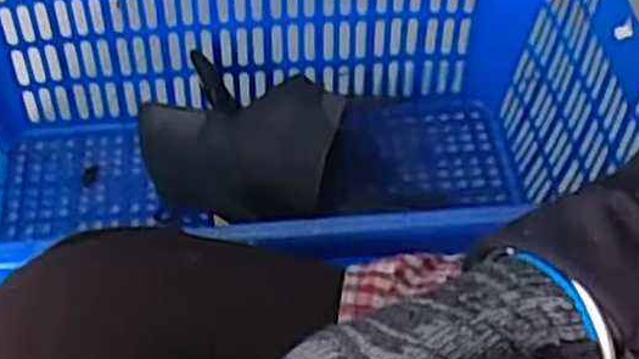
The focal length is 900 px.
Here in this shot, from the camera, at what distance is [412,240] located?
1.929 feet

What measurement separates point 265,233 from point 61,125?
24.71 inches

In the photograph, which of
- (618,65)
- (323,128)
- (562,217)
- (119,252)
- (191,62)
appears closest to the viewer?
(562,217)

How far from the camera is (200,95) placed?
1.117 metres

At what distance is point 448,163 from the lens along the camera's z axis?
1.110 meters

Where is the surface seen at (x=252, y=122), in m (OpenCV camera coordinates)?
(-0.072, -0.062, 0.968)

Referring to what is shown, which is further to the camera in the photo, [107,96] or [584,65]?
[107,96]

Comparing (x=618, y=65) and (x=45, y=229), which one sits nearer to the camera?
(x=618, y=65)

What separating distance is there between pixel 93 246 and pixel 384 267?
0.538ft

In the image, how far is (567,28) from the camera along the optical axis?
3.108 feet

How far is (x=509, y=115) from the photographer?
1111 mm

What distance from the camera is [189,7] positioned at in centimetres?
103.8

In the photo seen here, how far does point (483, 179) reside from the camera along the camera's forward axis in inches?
43.27

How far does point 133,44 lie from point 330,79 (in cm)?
25.0

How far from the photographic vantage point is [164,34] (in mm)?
1060

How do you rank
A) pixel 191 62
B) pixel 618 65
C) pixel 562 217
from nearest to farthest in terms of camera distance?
pixel 562 217 < pixel 618 65 < pixel 191 62

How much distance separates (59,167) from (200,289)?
68.0 centimetres

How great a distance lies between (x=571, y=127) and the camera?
0.959 meters

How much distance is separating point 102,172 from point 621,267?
86.6cm

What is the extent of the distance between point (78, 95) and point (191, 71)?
149mm

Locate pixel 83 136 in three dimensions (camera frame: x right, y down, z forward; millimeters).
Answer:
(-298, -53, 1117)

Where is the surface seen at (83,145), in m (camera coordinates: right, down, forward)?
(-0.297, -0.042, 1.110)
